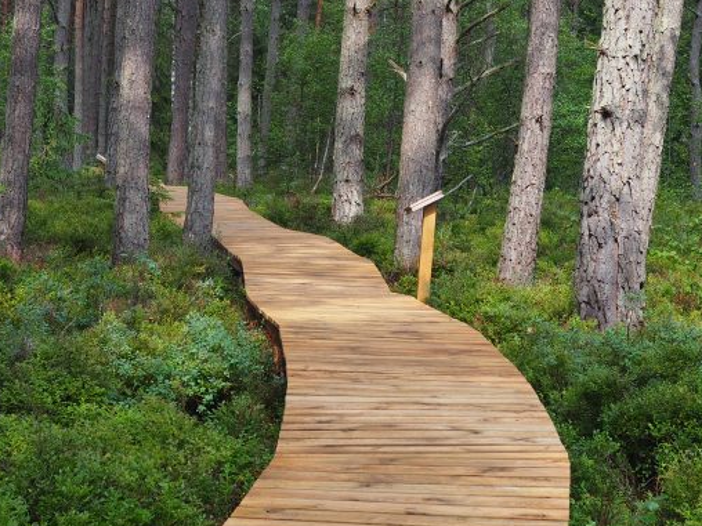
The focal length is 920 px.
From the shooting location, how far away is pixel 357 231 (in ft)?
56.3

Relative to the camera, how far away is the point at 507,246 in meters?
13.2

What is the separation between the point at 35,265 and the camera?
13437mm

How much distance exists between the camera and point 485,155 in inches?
989

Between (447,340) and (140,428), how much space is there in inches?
142

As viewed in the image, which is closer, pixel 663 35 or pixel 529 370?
pixel 529 370

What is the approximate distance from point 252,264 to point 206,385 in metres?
4.75

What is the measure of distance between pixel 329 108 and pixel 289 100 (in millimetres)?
2624

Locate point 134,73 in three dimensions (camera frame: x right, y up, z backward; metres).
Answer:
(-3.29, 2.88, -13.65)

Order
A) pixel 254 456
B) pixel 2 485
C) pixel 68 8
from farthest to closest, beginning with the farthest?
pixel 68 8
pixel 254 456
pixel 2 485

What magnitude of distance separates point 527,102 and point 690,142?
1532 cm

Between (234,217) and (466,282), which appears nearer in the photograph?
(466,282)

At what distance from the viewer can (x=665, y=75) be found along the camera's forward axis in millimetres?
15253

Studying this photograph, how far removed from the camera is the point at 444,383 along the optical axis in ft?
27.3

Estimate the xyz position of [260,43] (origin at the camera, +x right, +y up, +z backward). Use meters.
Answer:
(-4.25, 10.33, -42.23)

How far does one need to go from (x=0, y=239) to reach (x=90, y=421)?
7.01 metres

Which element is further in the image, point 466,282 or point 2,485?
point 466,282

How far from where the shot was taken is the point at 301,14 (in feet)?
98.2

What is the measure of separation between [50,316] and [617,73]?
6.93 meters

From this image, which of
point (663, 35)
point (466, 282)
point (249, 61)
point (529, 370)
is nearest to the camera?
point (529, 370)

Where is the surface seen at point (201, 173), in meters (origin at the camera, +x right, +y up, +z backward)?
(-2.45, 1.47, -14.83)

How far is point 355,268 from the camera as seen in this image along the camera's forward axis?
1379 centimetres

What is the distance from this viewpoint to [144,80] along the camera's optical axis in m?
13.7
